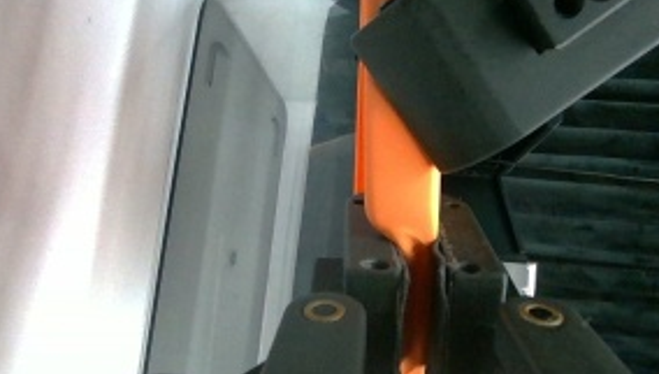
Input: depth from camera for the spot at (548, 168)
Output: The depth is 2.07 meters.
Input: depth from camera for the spot at (29, 358)
Output: The depth is 0.13 meters.
Input: depth from camera for the spot at (481, 354)
Output: The depth is 0.07 meters.
Input: depth from camera for the spot at (483, 207)
Output: The depth is 1.78 meters.
Input: depth from camera for the spot at (569, 214)
Output: The depth is 2.04 meters.
Input: depth from camera for the spot at (479, 217)
Output: The depth is 1.74 meters.
Input: The spot at (186, 70) — depth?
Output: 0.20 meters from the camera.
Input: Can you measure the spot at (186, 70) to the spot at (569, 214)?
Output: About 2.12 meters.
